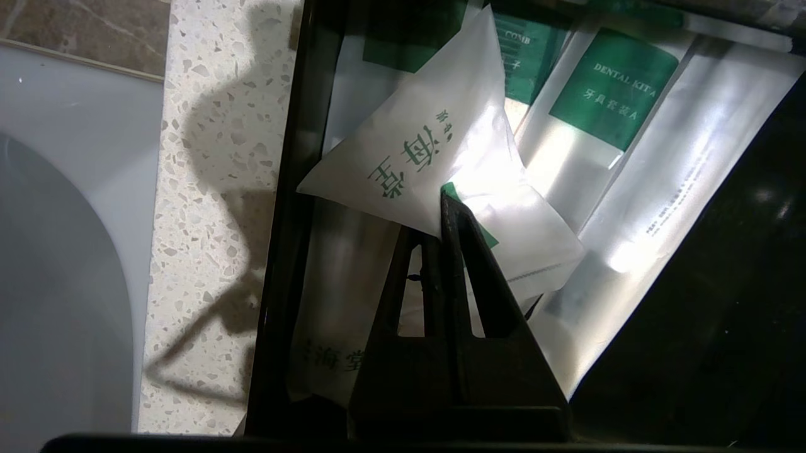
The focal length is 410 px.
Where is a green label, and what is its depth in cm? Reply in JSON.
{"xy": [625, 68], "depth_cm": 12.8}
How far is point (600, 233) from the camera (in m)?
0.146
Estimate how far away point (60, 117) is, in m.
0.394
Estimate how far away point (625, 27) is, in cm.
12.6
